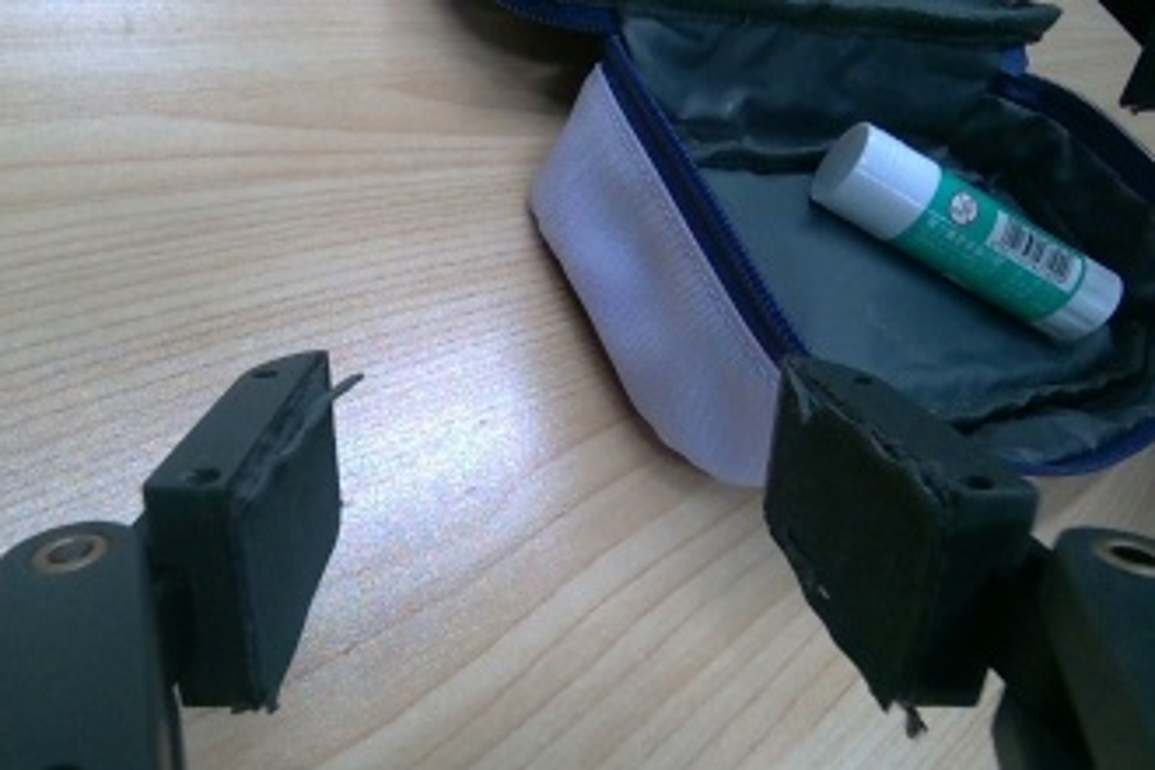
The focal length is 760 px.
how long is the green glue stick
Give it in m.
0.10
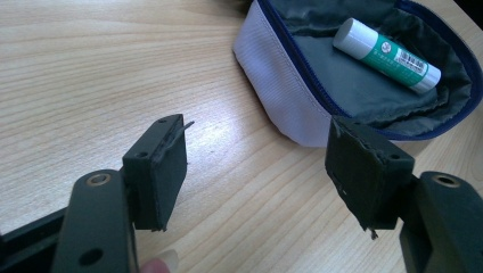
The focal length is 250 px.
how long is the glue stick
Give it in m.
0.10
